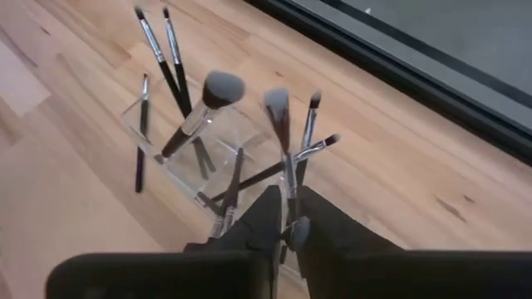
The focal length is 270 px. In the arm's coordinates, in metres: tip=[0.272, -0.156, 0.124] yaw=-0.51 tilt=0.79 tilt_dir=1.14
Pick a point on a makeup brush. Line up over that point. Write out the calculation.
Makeup brush: at (224, 86)
Spot straight below the gripper: (287, 239)
Error right in the image ≈ -0.036 m
Error up in the image ≈ 0.072 m
Image right, in the arm's axes = (cos(yaw), sin(yaw)) = (cos(-0.51), sin(-0.51)) = (0.873, -0.488)
Image up, in the arm's axes = (-sin(yaw), cos(yaw)) = (0.488, 0.873)
Move = error right · image right + error up · image up = -0.036 · (0.873, -0.488) + 0.072 · (0.488, 0.873) = (0.004, 0.080) m
New position = tip + move = (0.272, -0.156) + (0.004, 0.080) = (0.276, -0.076) m
Length of the move = √(0.004² + 0.080²) = 0.080 m
Lined up before moving (within 0.02 m)? 0.080 ≥ 0.02, so no
